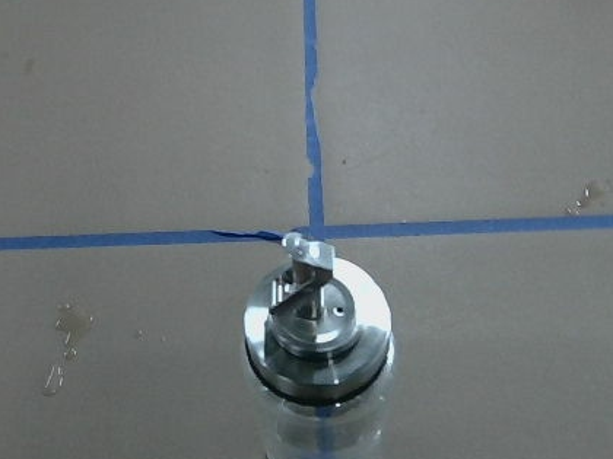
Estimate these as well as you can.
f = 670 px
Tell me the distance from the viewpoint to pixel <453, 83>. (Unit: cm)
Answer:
about 51.6 centimeters
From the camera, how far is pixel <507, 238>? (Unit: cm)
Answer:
about 44.3 centimeters
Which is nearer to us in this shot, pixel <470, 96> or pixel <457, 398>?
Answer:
pixel <457, 398>
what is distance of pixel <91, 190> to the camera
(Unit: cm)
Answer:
about 47.1 centimeters
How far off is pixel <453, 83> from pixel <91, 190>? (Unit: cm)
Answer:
about 27.7 centimeters
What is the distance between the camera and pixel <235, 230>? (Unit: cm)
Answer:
about 44.9 centimeters
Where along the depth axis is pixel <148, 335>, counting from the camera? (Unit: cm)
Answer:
about 40.9 centimeters
